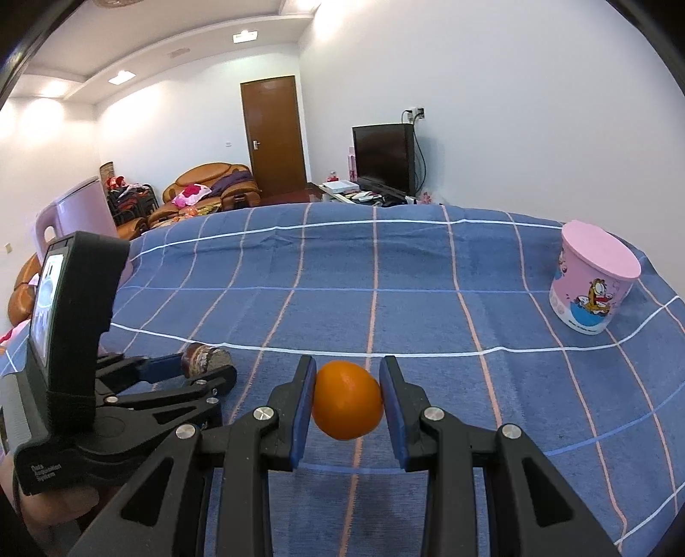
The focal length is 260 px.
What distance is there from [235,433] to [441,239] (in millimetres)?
277

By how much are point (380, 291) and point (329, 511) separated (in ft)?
0.680

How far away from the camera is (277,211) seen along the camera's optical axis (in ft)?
1.110

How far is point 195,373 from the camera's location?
163 mm

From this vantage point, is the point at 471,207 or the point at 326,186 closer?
the point at 471,207

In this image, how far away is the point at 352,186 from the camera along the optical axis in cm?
195.4

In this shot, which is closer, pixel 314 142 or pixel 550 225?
pixel 550 225

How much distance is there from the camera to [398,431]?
7.4 cm

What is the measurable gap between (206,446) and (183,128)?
4.474m

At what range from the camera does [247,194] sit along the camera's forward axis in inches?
113.52

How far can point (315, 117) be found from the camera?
9.781 ft

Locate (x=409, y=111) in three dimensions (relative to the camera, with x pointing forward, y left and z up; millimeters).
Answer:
(1297, -398, 1126)

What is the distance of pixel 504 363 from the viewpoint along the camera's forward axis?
0.169 meters

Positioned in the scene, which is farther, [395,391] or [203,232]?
[203,232]

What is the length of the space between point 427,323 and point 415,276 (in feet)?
0.240

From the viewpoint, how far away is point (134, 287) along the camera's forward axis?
334mm

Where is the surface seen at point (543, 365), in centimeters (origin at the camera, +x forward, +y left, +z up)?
(16.2, -15.9, -5.7)

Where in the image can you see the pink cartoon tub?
(593, 281)
